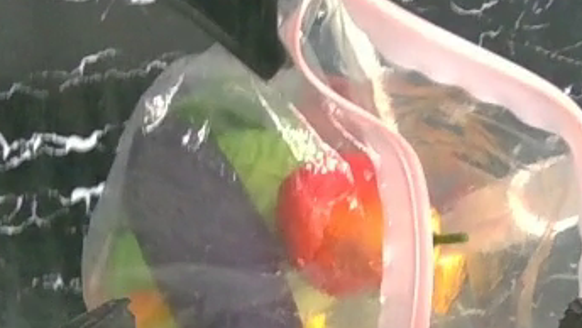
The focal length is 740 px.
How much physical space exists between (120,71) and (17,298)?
157mm

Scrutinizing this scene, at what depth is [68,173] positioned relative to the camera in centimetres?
46.9

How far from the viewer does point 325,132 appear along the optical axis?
0.651ft

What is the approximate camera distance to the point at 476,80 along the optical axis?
17.8cm

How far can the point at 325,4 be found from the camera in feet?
0.610

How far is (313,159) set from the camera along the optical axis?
0.659 feet

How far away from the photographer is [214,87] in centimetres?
23.2

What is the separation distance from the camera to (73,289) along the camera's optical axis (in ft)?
1.474

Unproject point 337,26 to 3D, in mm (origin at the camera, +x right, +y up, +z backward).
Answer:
(12, 34, -186)

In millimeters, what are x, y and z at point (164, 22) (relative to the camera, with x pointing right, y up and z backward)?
(-83, 94, -511)

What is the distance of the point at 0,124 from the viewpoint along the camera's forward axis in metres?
0.469

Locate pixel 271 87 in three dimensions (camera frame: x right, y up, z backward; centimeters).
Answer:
(-0.5, 2.2, -21.4)

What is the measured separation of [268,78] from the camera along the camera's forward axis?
212 millimetres
